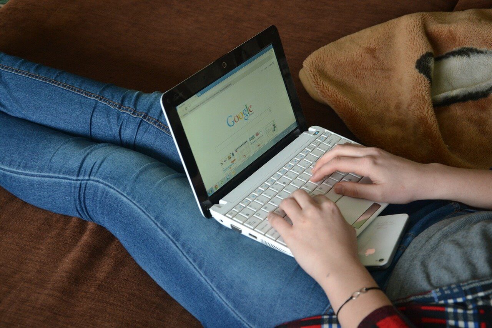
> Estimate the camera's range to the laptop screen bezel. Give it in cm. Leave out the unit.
90.6
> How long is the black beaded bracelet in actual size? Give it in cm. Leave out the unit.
6.2
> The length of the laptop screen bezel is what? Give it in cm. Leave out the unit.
27.2
